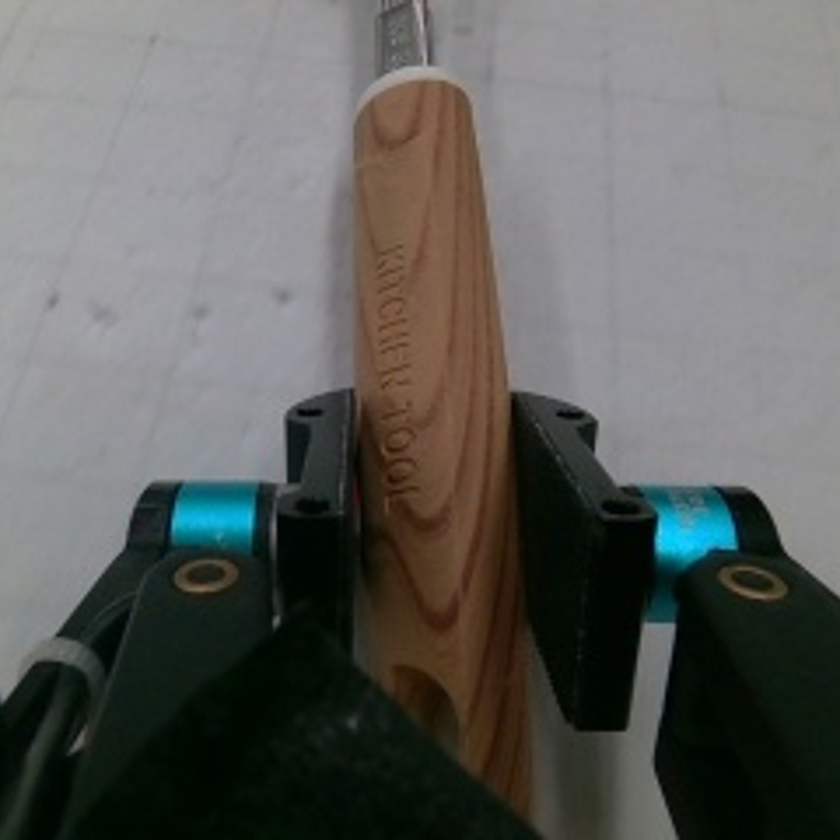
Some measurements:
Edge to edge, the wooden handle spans 0.7 inches.
